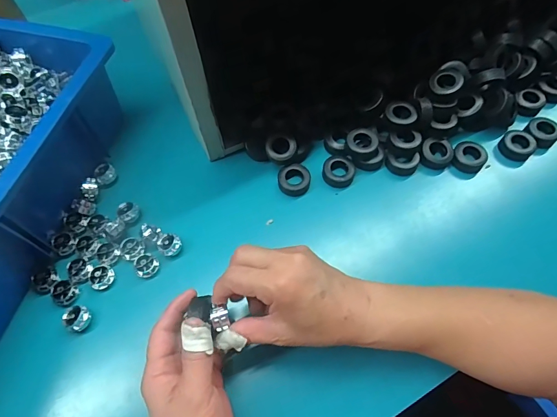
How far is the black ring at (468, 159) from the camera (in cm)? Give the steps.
Endpoints: (453, 158), (488, 157)
True size ≈ 4.2 cm
Apparent size = √((488 - 453)² + (158 - 157)²) = 35 px
Focal length ≈ 370 px
Distance = focal length · true size / apparent size = 370 · 4.2 / 35 = 44.4 cm
